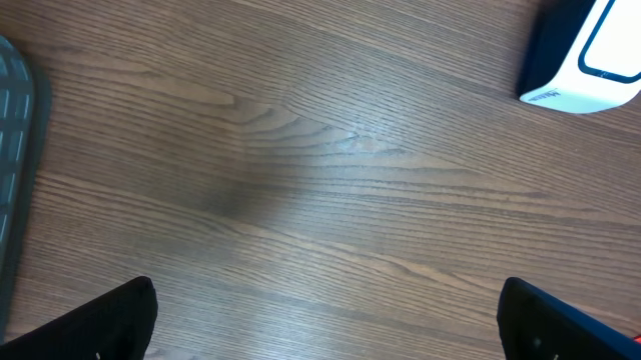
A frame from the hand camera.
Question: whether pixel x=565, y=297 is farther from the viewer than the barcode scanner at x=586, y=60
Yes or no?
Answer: Yes

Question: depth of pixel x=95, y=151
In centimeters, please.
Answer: 31.6

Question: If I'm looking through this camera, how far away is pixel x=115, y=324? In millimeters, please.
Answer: 74

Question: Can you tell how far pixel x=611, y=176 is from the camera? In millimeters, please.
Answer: 401

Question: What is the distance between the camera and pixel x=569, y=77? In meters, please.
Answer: 0.304

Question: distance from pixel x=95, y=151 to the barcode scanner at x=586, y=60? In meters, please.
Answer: 0.474

